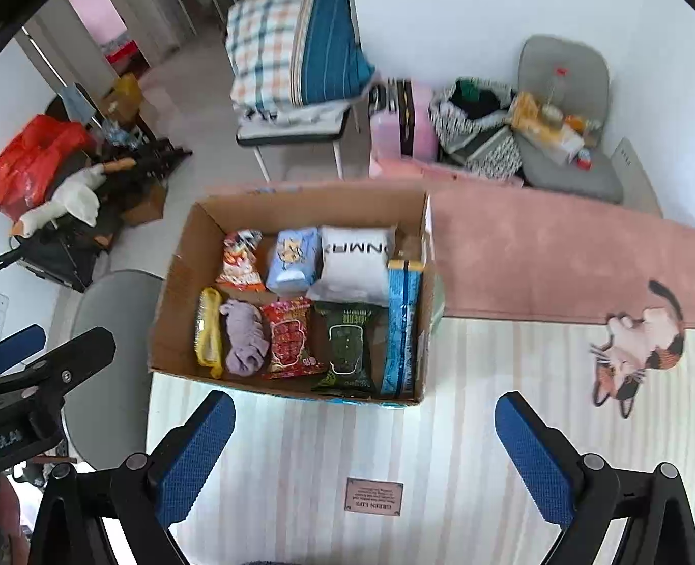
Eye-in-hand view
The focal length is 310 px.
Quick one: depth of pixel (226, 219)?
45.2 cm

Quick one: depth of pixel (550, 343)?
36.5 cm

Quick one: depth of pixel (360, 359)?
35.0 cm

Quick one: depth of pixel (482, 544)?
27.4 cm

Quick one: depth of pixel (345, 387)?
34.8 cm

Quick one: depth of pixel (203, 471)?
7.9 cm

